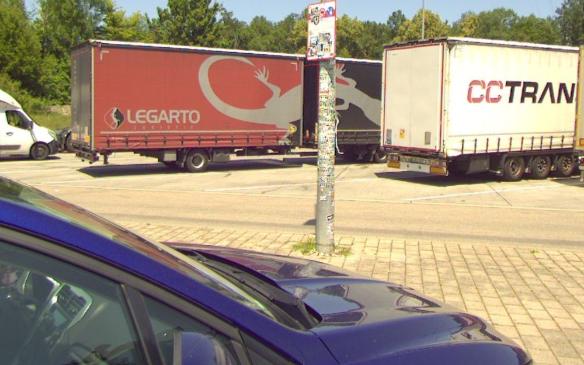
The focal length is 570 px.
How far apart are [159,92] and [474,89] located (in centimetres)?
953

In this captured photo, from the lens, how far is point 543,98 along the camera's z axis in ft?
61.1

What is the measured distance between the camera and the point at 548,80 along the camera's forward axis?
1863 centimetres

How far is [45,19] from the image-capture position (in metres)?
43.0

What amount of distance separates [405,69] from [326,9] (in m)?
11.2

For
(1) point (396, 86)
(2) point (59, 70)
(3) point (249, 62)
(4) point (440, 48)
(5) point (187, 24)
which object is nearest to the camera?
(4) point (440, 48)

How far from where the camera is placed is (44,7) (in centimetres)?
4290

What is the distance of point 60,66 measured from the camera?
38978 mm

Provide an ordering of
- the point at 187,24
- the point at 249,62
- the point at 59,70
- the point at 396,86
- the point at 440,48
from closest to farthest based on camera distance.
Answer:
1. the point at 440,48
2. the point at 396,86
3. the point at 249,62
4. the point at 59,70
5. the point at 187,24

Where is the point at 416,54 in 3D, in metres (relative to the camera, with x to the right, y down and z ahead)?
(3.55, -3.54, 16.61)

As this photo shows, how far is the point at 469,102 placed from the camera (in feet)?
54.6

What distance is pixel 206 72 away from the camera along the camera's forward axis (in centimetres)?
1884

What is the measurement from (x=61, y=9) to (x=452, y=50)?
103ft

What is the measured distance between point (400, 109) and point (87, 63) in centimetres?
941

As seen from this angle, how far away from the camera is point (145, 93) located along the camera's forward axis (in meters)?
17.7

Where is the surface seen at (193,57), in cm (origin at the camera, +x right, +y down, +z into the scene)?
(-328, -395, 1851)

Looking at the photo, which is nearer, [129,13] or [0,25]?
[0,25]

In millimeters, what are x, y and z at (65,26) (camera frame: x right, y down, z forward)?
(-15986, -10504, 38785)

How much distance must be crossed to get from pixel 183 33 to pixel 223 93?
25.1 m

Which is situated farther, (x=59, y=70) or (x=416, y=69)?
(x=59, y=70)

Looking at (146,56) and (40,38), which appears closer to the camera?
(146,56)

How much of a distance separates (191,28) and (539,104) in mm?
31331

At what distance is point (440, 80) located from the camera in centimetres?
1601
